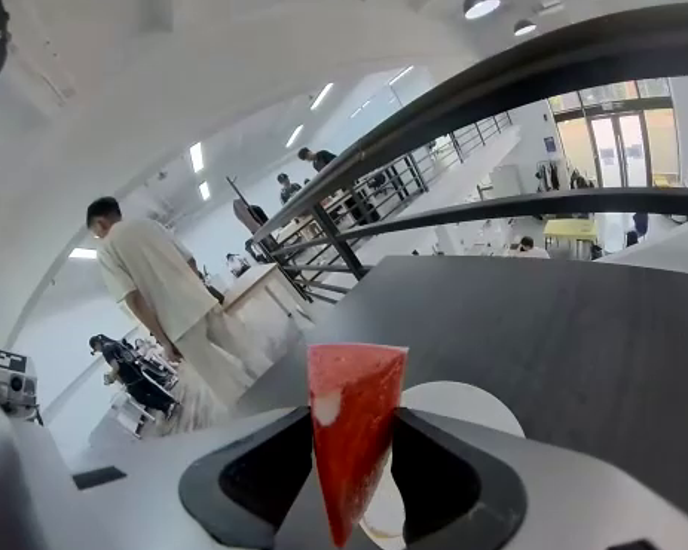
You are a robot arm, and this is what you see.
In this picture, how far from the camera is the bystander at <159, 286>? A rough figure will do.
Roughly 89 centimetres.
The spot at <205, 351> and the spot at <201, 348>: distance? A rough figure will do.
3 centimetres or so.
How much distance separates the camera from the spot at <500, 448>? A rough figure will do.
The spot at <500, 448> sits about 5 centimetres away.
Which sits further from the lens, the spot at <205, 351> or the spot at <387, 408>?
The spot at <205, 351> sits farther back.
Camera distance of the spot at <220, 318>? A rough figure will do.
It's roughly 109 centimetres from the lens.
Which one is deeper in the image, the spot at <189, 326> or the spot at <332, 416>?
That would be the spot at <189, 326>.
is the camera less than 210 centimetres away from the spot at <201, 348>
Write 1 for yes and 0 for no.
1
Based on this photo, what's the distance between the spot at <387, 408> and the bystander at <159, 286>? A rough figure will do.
That's roughly 119 centimetres.
